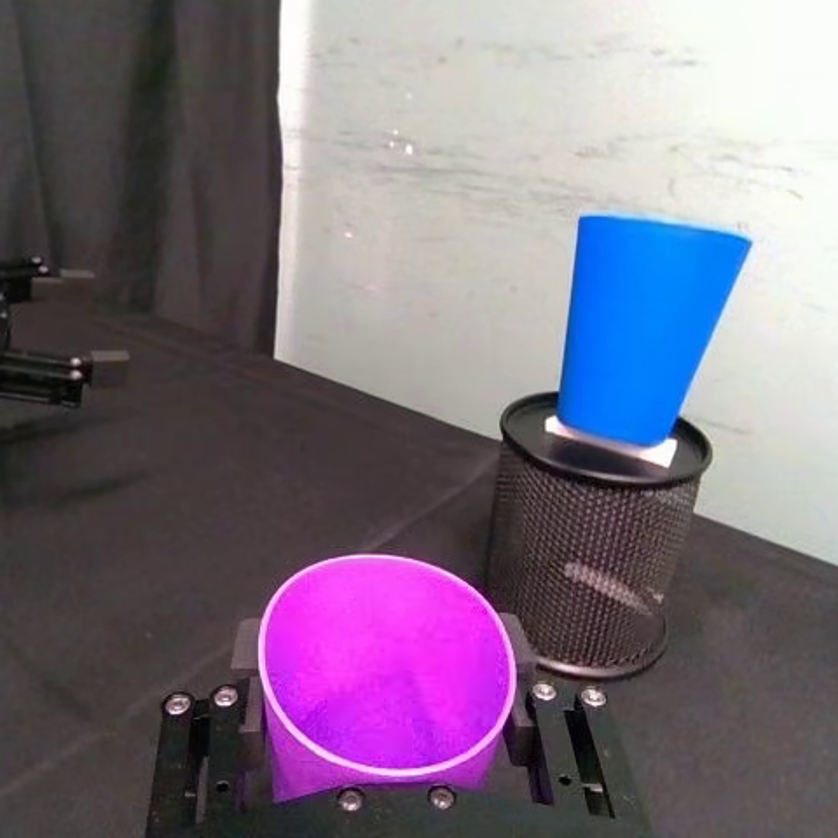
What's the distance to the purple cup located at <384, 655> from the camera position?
173 millimetres.
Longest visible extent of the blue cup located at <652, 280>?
82 millimetres.
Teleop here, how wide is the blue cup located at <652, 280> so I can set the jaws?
51 millimetres.
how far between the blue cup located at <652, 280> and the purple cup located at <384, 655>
165 millimetres.
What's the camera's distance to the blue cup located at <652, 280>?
244 millimetres.
